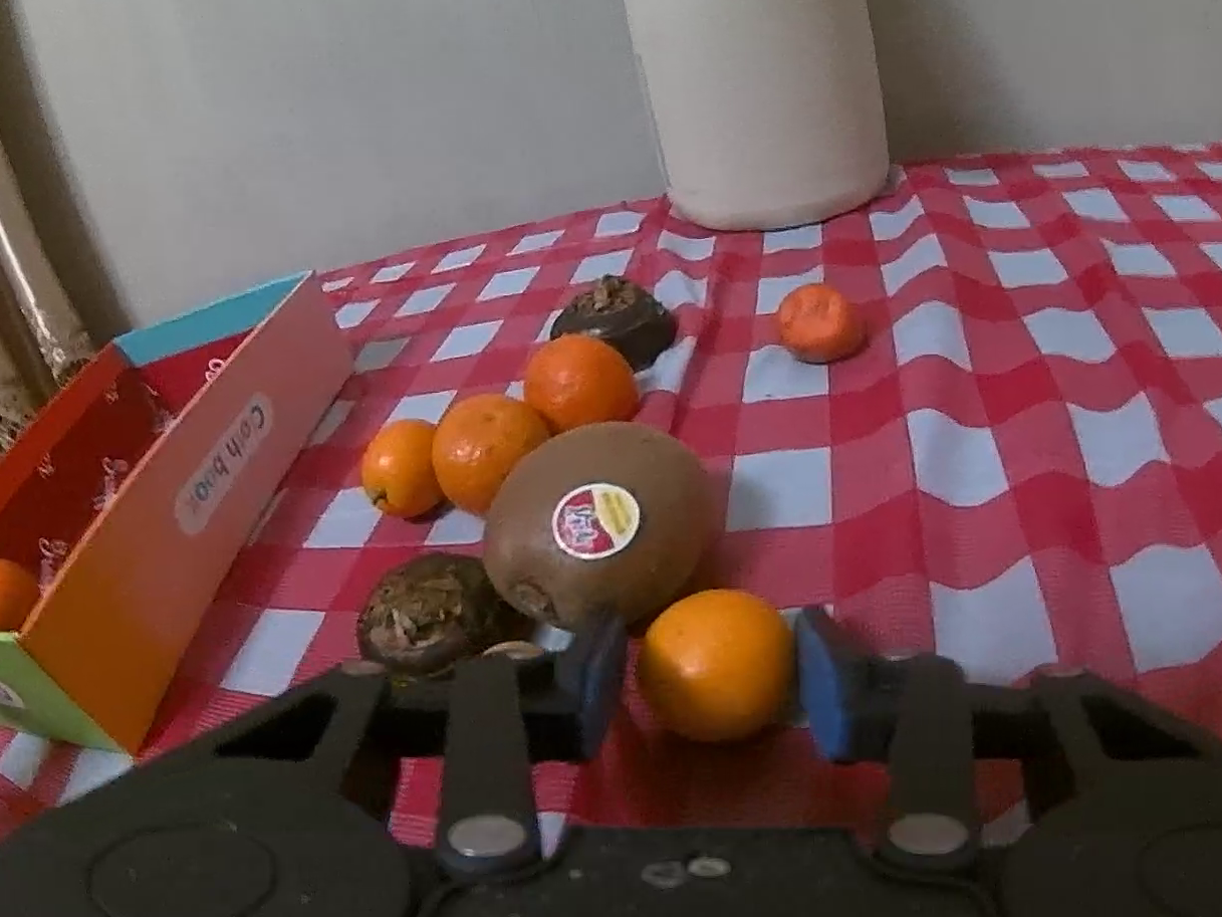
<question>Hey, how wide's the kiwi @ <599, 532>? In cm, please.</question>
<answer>It measures about 4.9 centimeters.</answer>
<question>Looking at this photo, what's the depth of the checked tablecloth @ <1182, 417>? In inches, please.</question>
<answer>7.4 inches or so.</answer>
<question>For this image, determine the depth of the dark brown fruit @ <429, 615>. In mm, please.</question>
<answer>It's 162 millimeters away.</answer>
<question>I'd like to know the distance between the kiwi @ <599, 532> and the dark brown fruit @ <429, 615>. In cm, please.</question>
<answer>Approximately 4.7 centimeters.</answer>
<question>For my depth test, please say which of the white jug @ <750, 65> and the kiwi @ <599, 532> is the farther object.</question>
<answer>My answer is the white jug.</answer>
